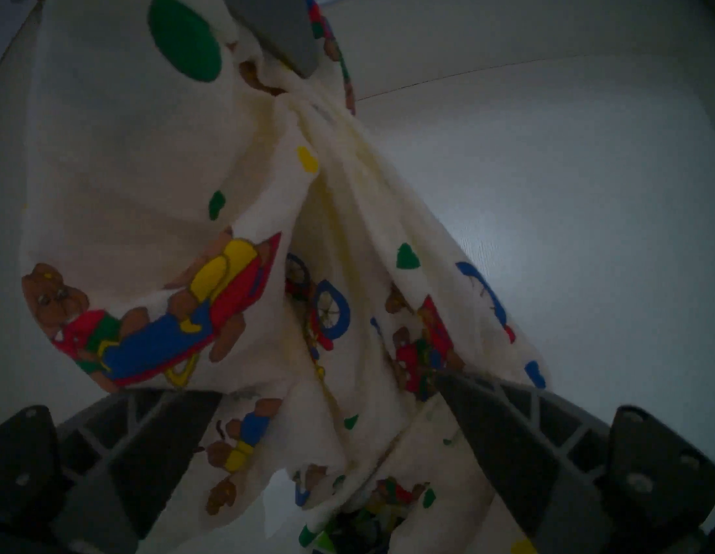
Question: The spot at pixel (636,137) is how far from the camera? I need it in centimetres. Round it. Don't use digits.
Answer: forty-nine centimetres

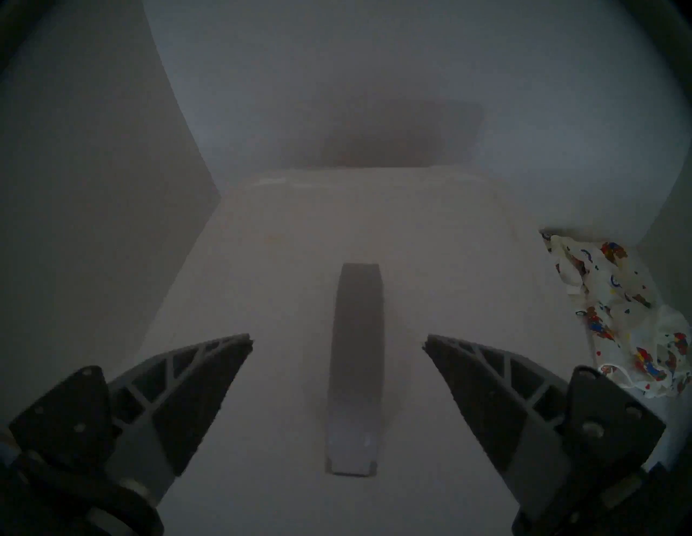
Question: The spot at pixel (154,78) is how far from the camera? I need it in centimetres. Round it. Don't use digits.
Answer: thirty-two centimetres

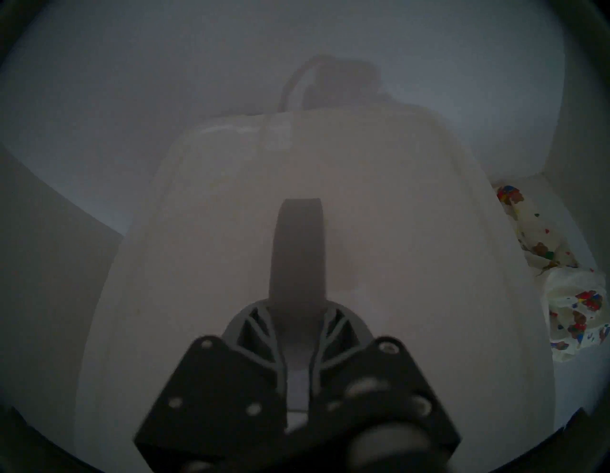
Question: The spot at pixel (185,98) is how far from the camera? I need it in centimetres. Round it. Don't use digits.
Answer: twenty-nine centimetres

